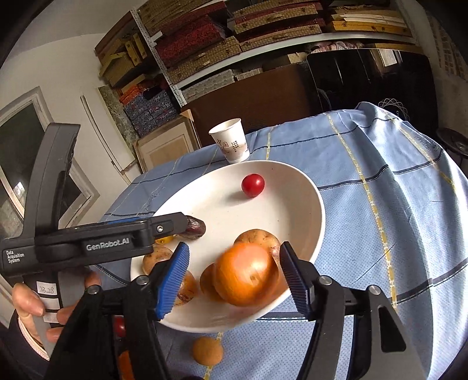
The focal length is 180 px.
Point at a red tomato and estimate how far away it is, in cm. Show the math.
Location: (254, 182)
Edge pixels: (244, 193), (261, 176)
Apparent span = √((261 - 244)² + (193 - 176)²) = 24 px
Physical span ≈ 3.3 cm
Depth = focal length × physical span / apparent span = 180 × 3.3 / 24 = 24.8 cm
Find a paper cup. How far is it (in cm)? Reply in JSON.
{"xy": [228, 135], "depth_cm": 34.2}
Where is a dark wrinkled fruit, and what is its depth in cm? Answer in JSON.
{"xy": [195, 230], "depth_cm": 22.2}
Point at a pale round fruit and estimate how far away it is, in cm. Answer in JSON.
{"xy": [207, 350], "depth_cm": 10.8}
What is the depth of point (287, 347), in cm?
10.6
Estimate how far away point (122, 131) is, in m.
1.318
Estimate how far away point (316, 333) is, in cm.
4.5
